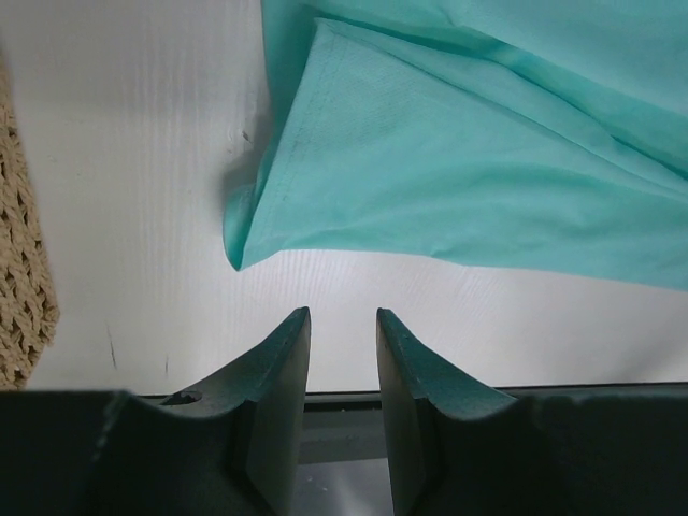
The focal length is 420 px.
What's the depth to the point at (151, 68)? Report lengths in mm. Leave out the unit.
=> 201
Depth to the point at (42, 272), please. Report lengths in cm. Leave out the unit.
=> 25.8
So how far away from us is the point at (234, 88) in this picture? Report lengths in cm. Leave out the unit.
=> 21.5
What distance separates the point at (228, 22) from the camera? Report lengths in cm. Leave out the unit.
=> 19.4
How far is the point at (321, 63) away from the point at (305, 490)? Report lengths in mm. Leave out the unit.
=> 581
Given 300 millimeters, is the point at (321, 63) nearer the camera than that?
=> Yes.
